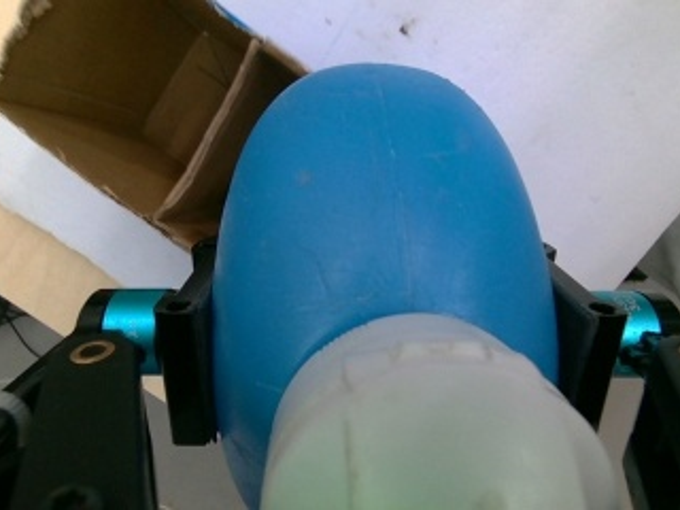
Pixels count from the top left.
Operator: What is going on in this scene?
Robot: A black gripper with teal parts has its jaws on either side of a blue plastic object with a pale, translucent top. An open cardboard box sits behind it on a white surface.
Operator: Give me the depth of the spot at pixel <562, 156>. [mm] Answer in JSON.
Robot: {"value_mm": 360}
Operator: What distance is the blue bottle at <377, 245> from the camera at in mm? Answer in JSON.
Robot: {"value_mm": 77}
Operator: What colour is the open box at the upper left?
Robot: The open box is brown.
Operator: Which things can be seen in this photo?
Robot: A blue plastic object with a pale translucent top, an open cardboard box, a white surface and the gripper's black jaws are in view.
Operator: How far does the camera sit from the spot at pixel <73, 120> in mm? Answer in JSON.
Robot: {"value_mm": 268}
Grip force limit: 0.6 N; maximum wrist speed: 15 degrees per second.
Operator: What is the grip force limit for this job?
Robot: 0.6 N
